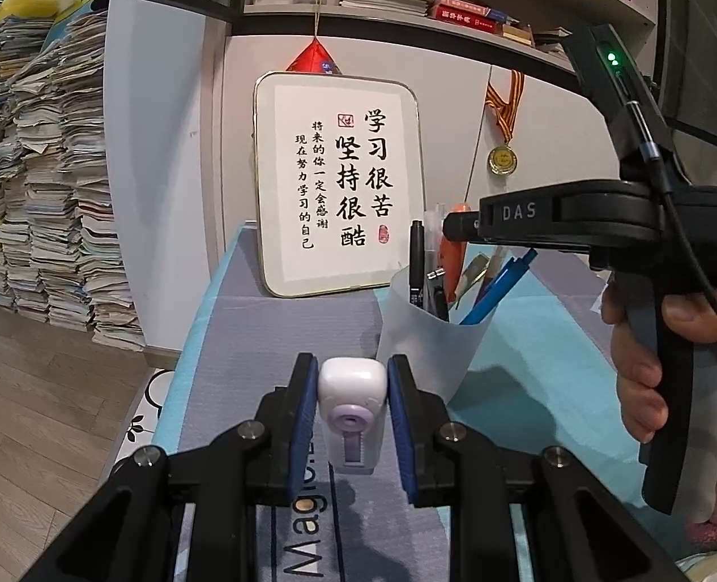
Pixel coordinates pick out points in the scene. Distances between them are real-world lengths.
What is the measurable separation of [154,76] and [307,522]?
684 mm

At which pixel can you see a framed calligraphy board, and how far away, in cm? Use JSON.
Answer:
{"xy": [338, 191], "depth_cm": 34.9}

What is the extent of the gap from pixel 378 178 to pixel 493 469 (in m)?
0.34

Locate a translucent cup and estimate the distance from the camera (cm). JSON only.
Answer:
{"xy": [432, 343], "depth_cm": 20.4}

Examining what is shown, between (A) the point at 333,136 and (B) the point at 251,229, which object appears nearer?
(A) the point at 333,136

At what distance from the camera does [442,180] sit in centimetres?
67.3

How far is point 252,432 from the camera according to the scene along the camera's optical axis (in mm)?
76

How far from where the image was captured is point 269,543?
0.15 meters

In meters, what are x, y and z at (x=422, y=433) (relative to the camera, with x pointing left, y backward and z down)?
(-0.016, -0.080, 0.036)

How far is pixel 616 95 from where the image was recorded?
0.09 metres

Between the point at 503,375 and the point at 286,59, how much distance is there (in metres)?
0.61

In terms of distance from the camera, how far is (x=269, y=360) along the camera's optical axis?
0.28 m

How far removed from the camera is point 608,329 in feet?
1.19

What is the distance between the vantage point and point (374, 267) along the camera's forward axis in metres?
0.38

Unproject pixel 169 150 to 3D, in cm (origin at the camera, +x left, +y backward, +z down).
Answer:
(35.6, -54.3, -26.1)

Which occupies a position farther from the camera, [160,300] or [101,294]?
[101,294]

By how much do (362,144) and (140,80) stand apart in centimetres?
47.6

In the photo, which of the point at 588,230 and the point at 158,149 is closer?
the point at 588,230

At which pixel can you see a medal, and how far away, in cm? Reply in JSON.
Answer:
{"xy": [503, 159], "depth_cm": 63.2}

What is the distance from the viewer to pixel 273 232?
1.086 feet
